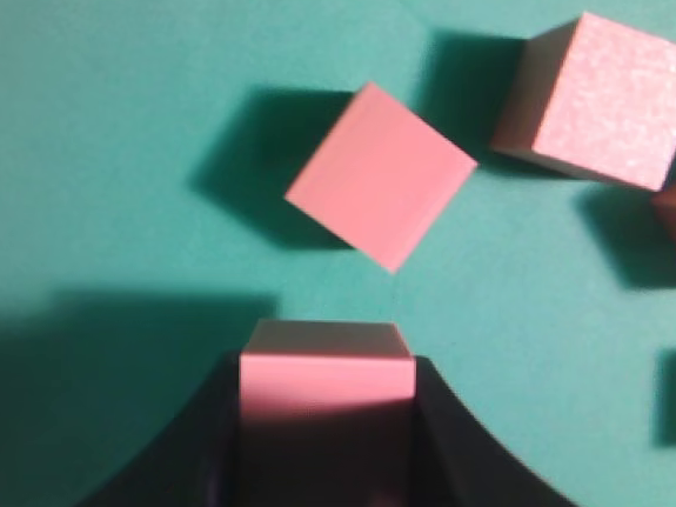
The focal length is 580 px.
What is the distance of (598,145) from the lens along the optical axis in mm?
127

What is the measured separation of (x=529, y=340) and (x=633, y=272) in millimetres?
34

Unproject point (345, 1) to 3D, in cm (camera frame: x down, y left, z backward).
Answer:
(-6.6, -0.2, -14.8)

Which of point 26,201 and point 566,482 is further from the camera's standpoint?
point 566,482

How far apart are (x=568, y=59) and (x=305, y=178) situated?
0.203ft

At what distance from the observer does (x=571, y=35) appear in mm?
124

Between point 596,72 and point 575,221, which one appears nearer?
point 596,72

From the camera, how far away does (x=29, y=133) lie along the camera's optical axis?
0.15 m

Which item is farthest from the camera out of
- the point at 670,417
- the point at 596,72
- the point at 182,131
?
the point at 670,417

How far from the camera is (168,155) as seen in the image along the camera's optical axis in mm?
151

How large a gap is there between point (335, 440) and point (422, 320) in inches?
2.70

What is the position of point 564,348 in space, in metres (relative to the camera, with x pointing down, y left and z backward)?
(0.027, -0.064, -0.167)

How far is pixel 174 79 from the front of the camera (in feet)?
0.49

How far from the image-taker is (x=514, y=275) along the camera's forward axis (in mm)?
162

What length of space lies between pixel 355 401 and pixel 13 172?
4.36 inches

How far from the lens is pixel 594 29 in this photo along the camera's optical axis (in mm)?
123

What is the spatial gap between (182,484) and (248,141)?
0.10 meters

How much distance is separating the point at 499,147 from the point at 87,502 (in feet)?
0.39

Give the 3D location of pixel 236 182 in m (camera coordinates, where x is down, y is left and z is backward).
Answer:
(-0.019, 0.027, -0.153)

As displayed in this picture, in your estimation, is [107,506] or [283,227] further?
[283,227]

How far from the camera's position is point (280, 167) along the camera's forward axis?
0.15 meters

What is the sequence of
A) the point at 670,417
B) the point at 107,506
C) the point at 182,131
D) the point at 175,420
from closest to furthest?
1. the point at 107,506
2. the point at 175,420
3. the point at 182,131
4. the point at 670,417

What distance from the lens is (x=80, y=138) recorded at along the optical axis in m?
0.15
